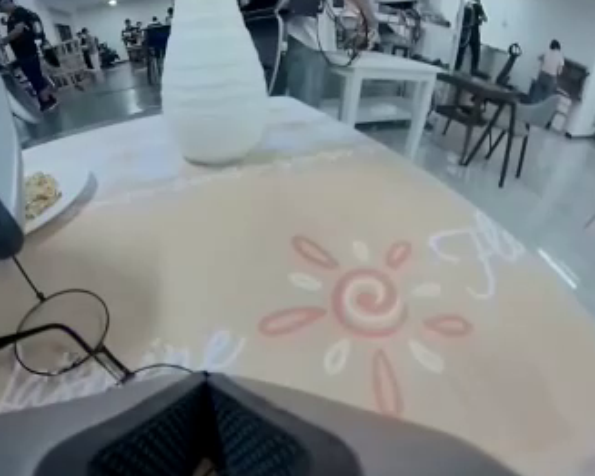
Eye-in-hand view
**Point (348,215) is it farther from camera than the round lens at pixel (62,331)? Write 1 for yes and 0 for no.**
1

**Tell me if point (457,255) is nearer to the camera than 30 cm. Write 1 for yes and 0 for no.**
1

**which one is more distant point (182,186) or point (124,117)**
That's point (124,117).

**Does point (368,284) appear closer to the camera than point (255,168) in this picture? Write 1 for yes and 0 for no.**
1

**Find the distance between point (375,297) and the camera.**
Around 15.6 cm.

